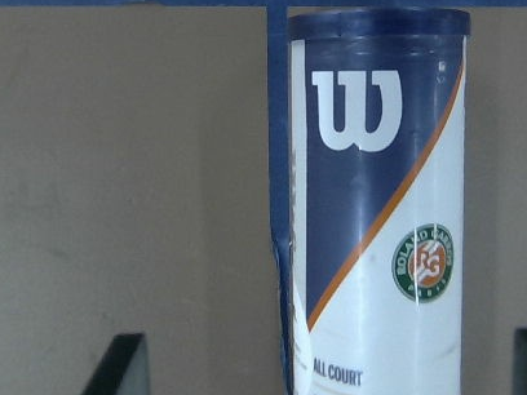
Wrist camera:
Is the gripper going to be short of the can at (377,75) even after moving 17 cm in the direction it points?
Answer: No.
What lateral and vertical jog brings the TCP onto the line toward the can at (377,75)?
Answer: Right by 2.4 cm, then up by 7.0 cm.
